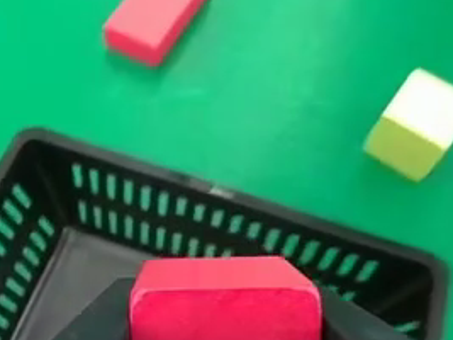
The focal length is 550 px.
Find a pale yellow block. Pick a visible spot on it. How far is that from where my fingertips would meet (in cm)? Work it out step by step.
Where the fingertips would meet: at (218, 314), depth: about 11.0 cm
Pale yellow block: at (425, 118), depth: about 22.9 cm
Ahead = object depth - fingertip depth = 22.9 - 11.0 = 11.9 cm
Right of the fingertips: about 9.8 cm
Down from the fingertips: about -6.1 cm
Straight-line distance = sqrt(ahead^2 + right^2 + down^2) = sqrt(11.9^2 + 9.8^2 + (-6.1)^2) = 16.6 cm
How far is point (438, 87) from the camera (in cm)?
23.3
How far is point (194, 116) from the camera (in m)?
0.272
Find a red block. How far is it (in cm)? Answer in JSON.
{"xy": [160, 5], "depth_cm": 27.8}
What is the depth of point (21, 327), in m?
0.224
